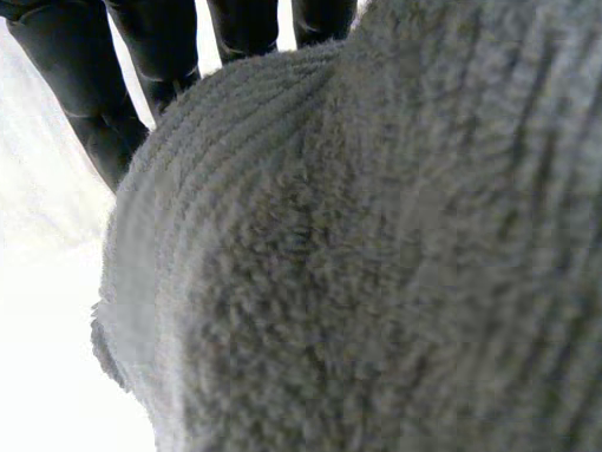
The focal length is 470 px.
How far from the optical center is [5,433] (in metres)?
0.37

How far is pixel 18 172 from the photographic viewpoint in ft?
2.01

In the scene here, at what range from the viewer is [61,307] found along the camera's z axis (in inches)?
21.19

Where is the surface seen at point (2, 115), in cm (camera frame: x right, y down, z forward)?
(-37.4, -13.9, 59.0)

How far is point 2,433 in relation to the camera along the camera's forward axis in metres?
0.37

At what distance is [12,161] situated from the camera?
0.61 m

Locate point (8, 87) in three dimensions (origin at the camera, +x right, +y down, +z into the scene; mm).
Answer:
(-364, -172, 588)

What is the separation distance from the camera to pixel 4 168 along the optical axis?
0.60 metres

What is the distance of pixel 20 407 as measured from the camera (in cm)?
39.8

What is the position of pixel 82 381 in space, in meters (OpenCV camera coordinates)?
(-0.200, 0.143, 0.416)

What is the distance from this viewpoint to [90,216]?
2.241 ft

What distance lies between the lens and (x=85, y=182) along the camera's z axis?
0.67 m
